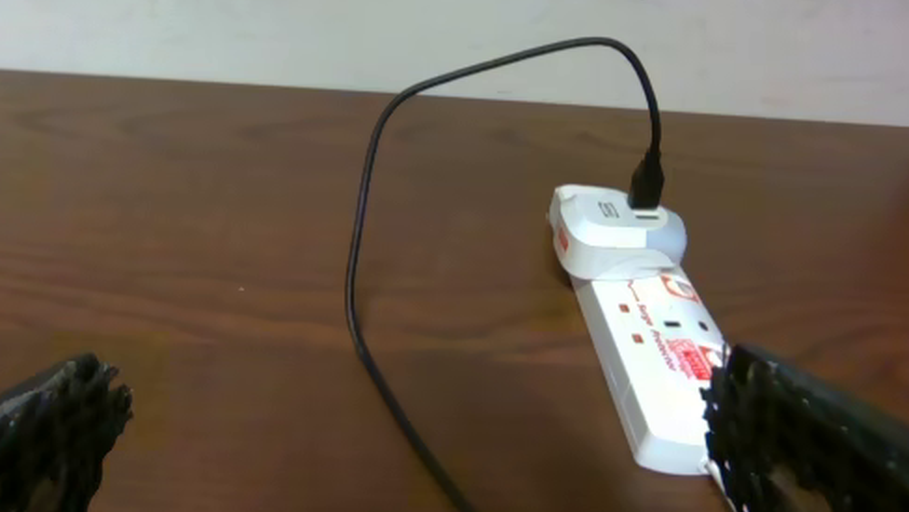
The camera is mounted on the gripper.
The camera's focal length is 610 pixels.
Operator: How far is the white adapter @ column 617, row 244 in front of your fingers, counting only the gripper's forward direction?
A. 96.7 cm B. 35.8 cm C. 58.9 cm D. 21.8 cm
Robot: D
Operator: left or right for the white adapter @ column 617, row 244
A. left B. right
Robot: B
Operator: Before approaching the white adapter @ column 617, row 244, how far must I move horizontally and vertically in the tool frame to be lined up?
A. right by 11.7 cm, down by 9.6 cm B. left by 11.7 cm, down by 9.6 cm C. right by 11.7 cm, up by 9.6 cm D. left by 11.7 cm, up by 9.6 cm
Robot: A
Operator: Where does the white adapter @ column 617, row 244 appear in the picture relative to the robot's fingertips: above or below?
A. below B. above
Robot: B
